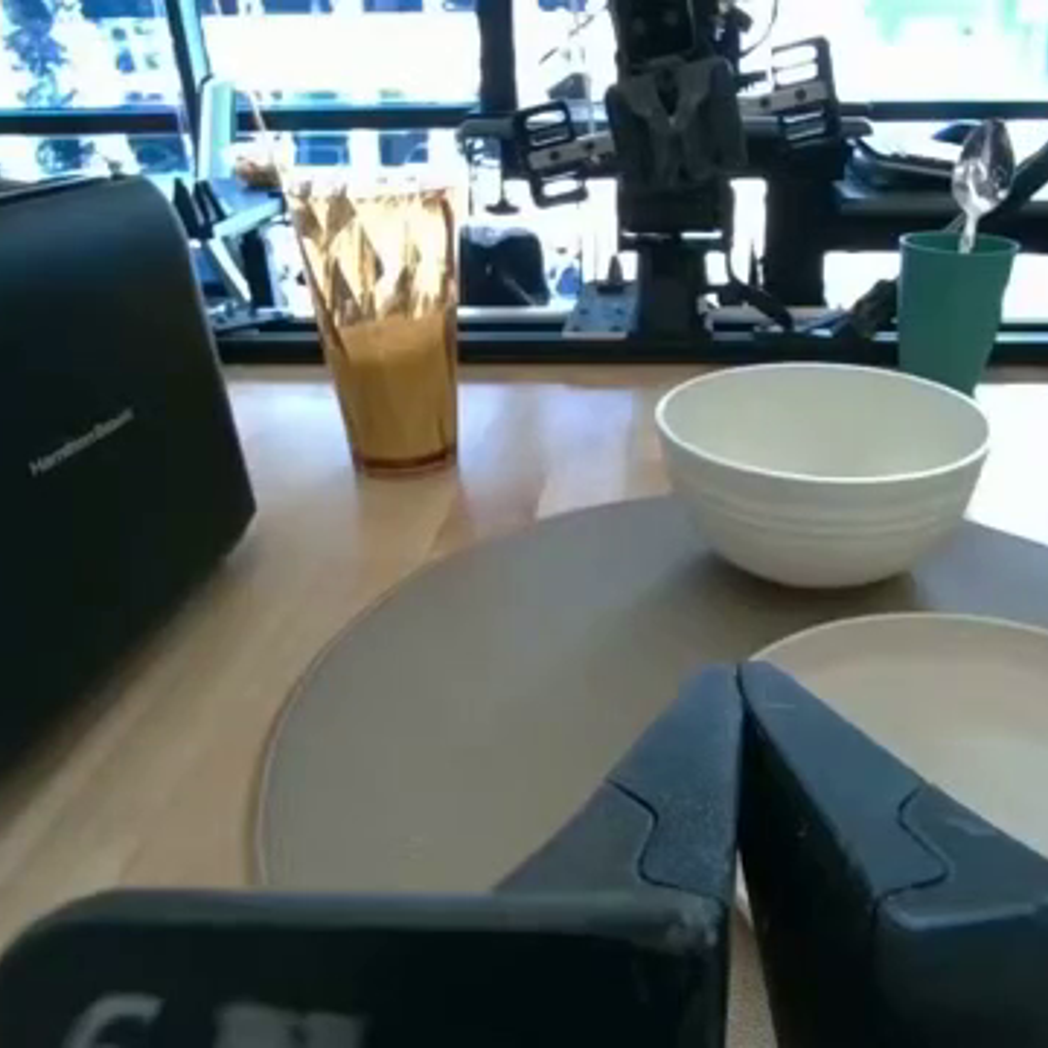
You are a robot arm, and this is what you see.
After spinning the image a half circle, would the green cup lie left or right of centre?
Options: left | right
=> left
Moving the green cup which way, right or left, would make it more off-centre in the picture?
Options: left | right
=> right
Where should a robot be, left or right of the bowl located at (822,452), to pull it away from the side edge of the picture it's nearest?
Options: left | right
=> left
